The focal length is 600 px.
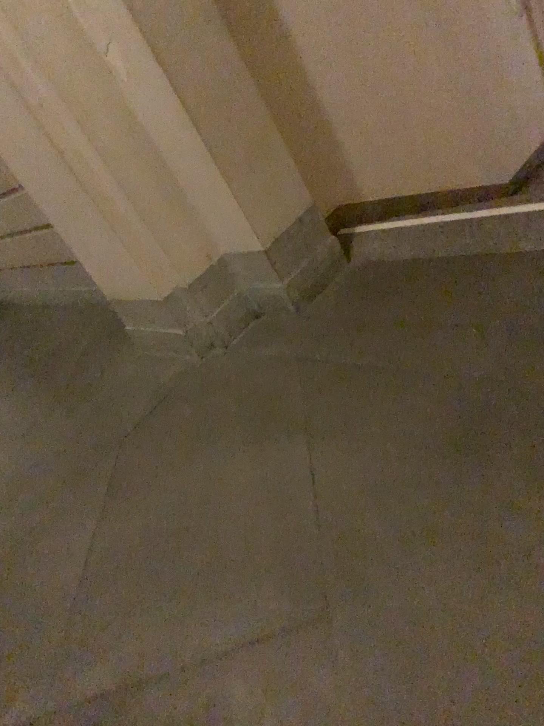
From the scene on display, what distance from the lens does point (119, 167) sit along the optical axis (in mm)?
2396

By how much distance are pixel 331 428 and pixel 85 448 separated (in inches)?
50.3

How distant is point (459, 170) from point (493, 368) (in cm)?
256

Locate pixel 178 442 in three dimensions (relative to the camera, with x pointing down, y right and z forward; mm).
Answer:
(332, -351, 2295)

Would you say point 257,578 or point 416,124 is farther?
point 416,124

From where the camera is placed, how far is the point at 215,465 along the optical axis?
2053 mm

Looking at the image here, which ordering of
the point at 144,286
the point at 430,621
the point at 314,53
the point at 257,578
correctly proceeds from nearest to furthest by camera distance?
the point at 430,621, the point at 257,578, the point at 144,286, the point at 314,53

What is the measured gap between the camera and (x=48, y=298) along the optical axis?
484 centimetres

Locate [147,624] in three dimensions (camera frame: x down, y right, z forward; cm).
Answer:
(73, -33, 162)

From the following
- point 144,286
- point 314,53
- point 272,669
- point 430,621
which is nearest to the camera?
point 430,621

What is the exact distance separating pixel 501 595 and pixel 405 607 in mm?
202

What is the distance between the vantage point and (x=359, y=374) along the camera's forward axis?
6.78 ft

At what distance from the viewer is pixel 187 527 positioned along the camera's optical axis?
1.86m

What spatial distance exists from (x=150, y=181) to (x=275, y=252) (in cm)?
59

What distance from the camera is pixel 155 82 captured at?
2.22m

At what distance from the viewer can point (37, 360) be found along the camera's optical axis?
408 cm

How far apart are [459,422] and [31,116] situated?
1.92 metres

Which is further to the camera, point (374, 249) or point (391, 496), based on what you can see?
point (374, 249)

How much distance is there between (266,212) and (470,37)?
2.38m

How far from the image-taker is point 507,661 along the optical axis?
3.63ft

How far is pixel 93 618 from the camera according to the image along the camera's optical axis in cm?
174

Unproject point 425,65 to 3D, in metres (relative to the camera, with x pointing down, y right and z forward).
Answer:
(-1.74, 0.93, 3.61)

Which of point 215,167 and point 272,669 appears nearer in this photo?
point 272,669
